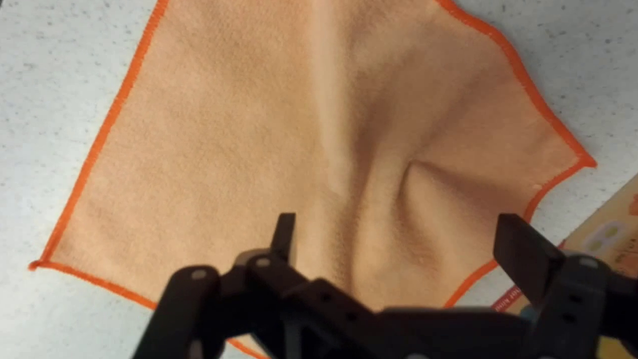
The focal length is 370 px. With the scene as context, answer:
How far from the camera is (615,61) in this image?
0.699 feet

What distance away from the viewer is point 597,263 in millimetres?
113

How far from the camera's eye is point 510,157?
231 mm

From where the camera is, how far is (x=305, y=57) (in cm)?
20.5

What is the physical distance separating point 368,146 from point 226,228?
0.106m

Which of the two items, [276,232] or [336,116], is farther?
[336,116]

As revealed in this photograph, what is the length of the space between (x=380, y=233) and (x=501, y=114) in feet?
0.341

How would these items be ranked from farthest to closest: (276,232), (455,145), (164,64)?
(455,145) > (164,64) > (276,232)

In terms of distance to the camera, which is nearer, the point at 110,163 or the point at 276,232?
the point at 276,232

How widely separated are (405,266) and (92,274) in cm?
21.2

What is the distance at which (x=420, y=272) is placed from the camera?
25.4cm

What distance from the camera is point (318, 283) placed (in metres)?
0.098

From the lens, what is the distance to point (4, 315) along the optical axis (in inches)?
10.23

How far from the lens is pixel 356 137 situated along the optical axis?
0.222m

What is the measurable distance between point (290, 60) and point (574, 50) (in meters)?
0.162

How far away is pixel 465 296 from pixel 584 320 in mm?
194

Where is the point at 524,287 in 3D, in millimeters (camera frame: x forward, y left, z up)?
(135, -76, -40)

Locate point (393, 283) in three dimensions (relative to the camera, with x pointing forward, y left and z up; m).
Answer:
(0.256, -0.052, -0.072)

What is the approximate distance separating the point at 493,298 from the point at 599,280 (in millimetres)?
179

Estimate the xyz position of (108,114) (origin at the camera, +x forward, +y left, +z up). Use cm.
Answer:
(21.2, 12.0, 3.7)

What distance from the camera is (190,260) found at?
25.0cm

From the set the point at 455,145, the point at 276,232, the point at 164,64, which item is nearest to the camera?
the point at 276,232
